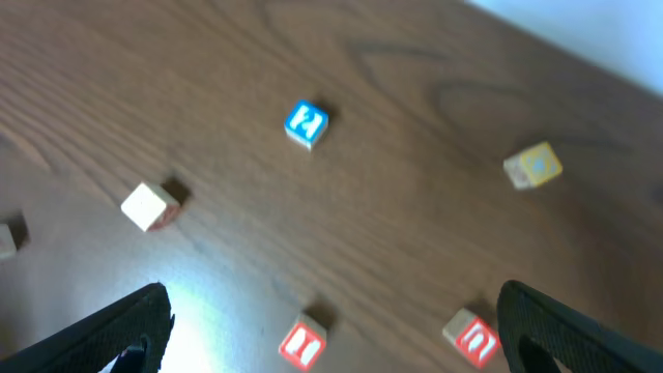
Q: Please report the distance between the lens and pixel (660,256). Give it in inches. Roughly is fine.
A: Looks like 13 in.
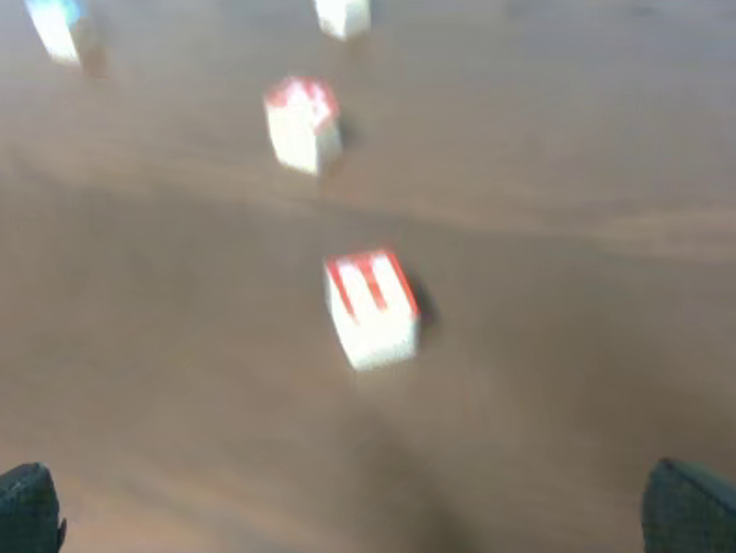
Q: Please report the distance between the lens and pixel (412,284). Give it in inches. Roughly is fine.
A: Looks like 12 in.
